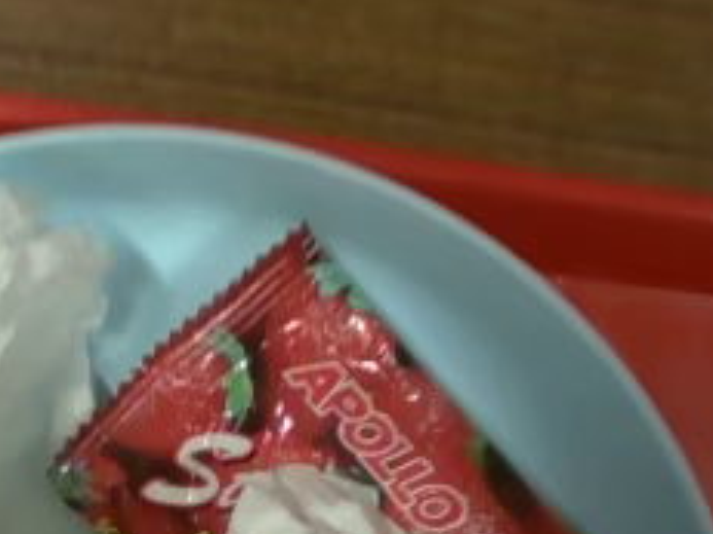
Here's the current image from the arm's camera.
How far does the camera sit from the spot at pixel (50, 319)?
13.9 cm
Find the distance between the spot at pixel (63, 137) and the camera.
14.3 cm
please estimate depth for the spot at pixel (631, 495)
16.1 cm
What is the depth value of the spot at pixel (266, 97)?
17.4 cm
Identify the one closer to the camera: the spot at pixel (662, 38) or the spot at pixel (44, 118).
the spot at pixel (44, 118)
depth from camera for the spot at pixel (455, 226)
15.5 cm
